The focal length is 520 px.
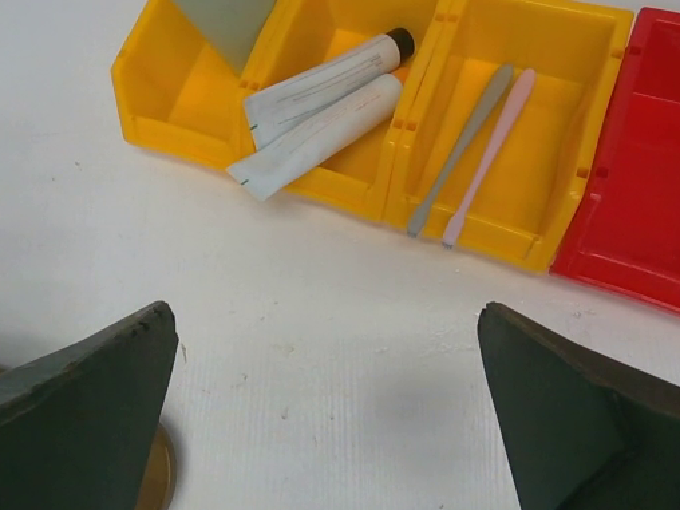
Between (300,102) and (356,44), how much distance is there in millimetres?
108

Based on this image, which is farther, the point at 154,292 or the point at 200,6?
the point at 154,292

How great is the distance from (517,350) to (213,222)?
1.182ft

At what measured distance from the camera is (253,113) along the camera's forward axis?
377 mm

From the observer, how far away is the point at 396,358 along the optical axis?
15.34 inches

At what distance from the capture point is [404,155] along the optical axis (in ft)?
1.147

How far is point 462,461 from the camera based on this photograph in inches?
14.33

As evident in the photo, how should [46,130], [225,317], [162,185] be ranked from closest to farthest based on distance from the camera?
[225,317], [162,185], [46,130]

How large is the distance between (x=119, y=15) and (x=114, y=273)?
275 millimetres

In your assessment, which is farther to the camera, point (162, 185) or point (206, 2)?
point (162, 185)

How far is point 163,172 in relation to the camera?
46.7cm

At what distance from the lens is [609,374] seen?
93 mm

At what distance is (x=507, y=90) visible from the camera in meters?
0.422

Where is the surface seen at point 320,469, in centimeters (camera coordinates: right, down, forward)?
(-1.4, 15.6, 37.9)

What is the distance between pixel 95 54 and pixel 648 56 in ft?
1.618

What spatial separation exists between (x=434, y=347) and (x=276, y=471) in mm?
149

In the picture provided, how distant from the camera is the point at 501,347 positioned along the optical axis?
0.438 feet

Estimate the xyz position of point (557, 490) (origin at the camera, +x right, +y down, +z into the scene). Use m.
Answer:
(0.042, 0.045, 0.100)

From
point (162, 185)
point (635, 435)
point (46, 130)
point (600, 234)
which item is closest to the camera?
point (635, 435)

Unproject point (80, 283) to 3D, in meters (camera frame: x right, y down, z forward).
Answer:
(-0.228, 0.025, 0.453)

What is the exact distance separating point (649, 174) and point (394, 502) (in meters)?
0.304

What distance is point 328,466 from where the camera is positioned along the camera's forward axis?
0.378 metres

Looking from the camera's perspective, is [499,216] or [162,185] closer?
[499,216]
